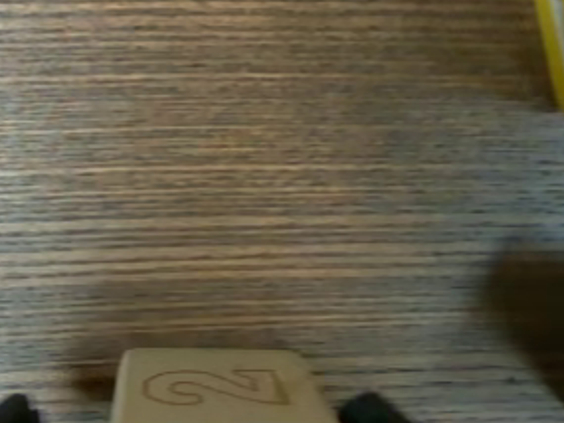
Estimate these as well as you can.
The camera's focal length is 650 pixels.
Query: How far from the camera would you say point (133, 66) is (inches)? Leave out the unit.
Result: 4.0
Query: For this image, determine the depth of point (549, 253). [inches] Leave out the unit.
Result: 4.7
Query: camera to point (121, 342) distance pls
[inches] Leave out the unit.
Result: 4.3
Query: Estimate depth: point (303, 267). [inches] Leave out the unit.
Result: 4.4
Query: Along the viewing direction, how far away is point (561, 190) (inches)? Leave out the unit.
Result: 4.7
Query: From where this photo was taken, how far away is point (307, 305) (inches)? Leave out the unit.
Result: 4.5
